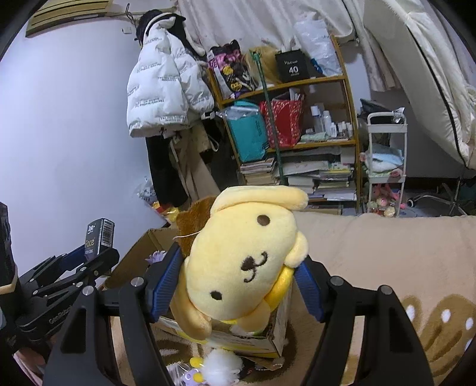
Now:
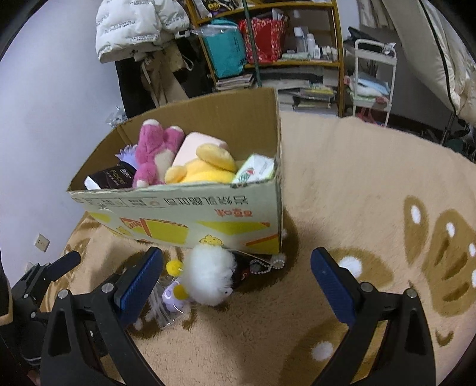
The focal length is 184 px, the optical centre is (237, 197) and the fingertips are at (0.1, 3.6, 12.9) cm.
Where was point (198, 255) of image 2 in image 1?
[214, 358]
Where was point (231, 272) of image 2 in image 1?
[239, 370]
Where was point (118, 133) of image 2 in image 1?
[149, 237]
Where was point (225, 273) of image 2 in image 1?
[234, 371]
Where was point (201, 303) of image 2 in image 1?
out of view
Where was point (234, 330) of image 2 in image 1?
out of view
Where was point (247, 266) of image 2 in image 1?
[253, 365]
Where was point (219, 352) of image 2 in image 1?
out of view
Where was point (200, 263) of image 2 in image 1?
[216, 364]
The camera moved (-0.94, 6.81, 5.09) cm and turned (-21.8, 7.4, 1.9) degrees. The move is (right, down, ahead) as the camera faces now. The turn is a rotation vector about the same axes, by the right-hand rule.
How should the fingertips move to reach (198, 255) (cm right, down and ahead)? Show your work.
Match in image 1: (214, 358)
Lens distortion: too large to triangulate
Depth ≈ 14.8 cm
Right of the camera ≈ -3.3 cm
Down from the camera ≈ 4.9 cm
From the fingertips = (right, down, depth) - fingertips = (-3.3, 4.9, 14.8) - (0.1, 3.6, 12.9) = (-3.4, 1.3, 1.9) cm
If I closed now, would that point be between the fingertips? maybe
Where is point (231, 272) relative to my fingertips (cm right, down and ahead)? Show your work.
Match in image 1: (239, 370)
Lens distortion: too large to triangulate
Depth ≈ 14.6 cm
Right of the camera ≈ -0.5 cm
Down from the camera ≈ 6.3 cm
From the fingertips = (right, down, depth) - fingertips = (-0.5, 6.3, 14.6) - (0.1, 3.6, 12.9) = (-0.6, 2.7, 1.7) cm
If I closed now, would that point be between the fingertips? no
